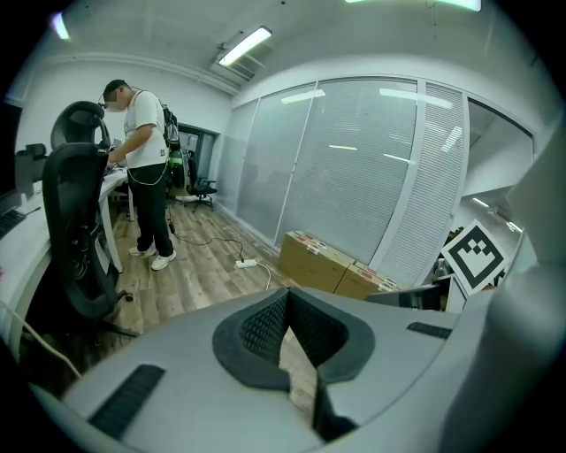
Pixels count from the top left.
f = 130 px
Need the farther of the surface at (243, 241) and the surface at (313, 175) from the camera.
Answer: surface at (243, 241)
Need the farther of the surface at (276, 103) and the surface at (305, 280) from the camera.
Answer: surface at (276, 103)
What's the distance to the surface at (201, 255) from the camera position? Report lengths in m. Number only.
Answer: 1.33
